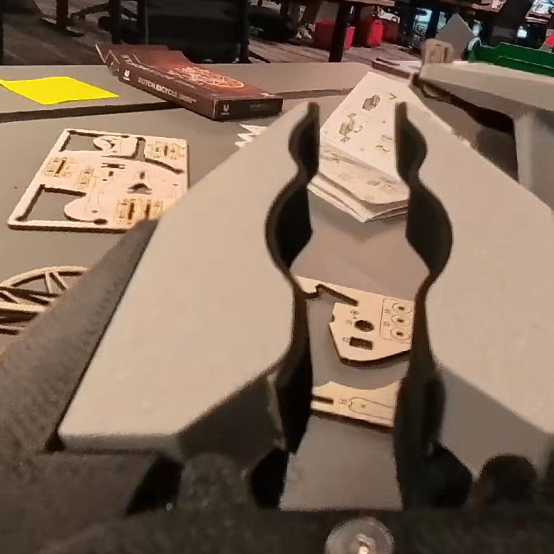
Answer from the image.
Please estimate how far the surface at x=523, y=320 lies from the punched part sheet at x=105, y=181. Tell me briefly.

Roughly 0.345 m.

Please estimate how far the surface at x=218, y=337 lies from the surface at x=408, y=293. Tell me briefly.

Roughly 0.246 m.

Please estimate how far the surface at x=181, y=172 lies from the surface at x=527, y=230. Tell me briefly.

Roughly 0.352 m.

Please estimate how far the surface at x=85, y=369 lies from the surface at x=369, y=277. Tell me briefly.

Roughly 0.257 m.

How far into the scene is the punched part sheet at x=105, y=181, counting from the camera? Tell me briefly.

0.383 m from the camera.

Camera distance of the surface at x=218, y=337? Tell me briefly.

Approximately 0.080 m.

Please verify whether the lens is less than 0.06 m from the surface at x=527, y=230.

no

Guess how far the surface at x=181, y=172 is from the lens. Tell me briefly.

0.416 m or so.

